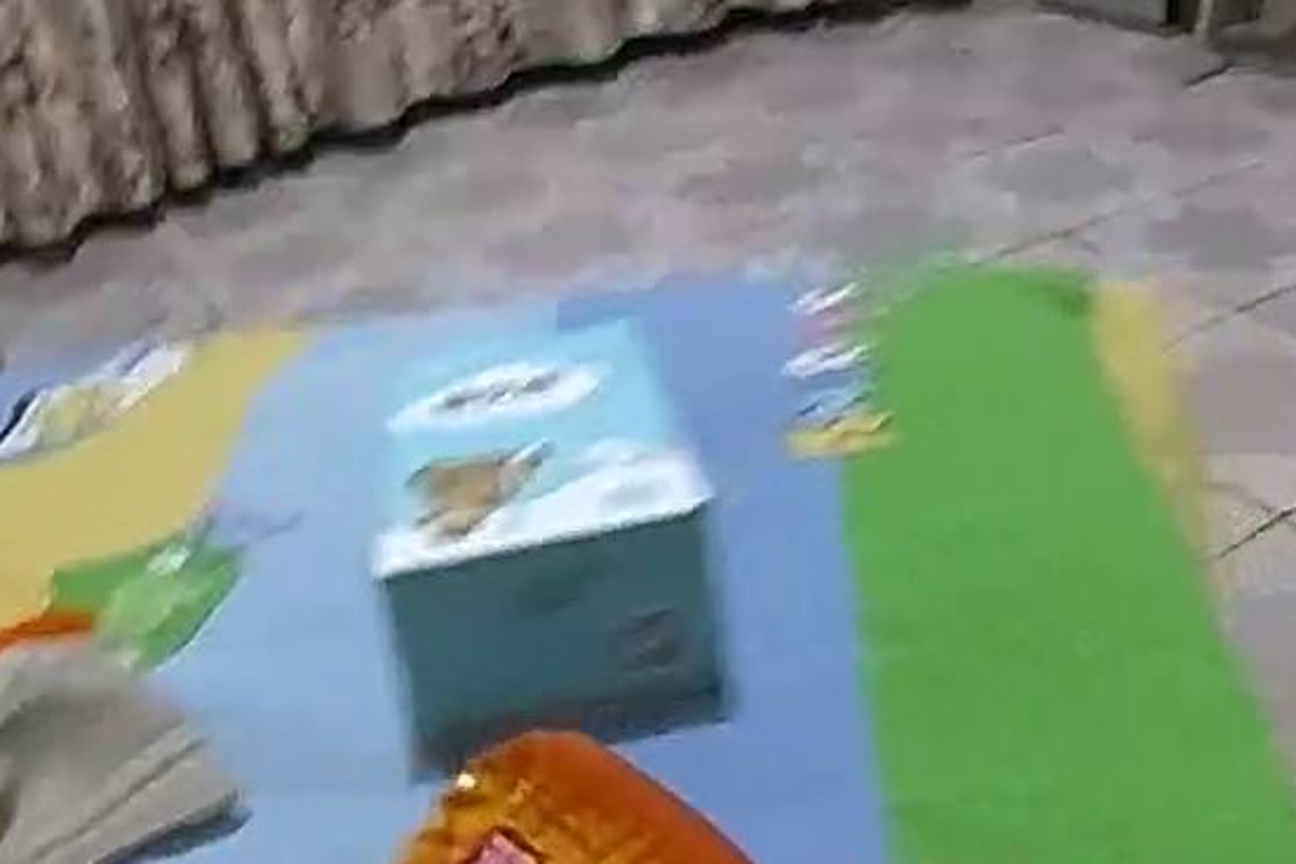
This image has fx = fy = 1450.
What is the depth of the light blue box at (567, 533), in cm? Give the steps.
Real span: about 7.0 cm
Edges: (375, 566), (708, 509)
Span in the image = sqrt((708 - 375)^2 + (566 - 509)^2) = 338 px
Depth = focal length * real span / span in the image = 1450 * 7.0 / 338 = 30.0 cm
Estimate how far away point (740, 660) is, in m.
0.327
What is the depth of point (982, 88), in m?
2.303
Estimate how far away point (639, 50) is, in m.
2.746
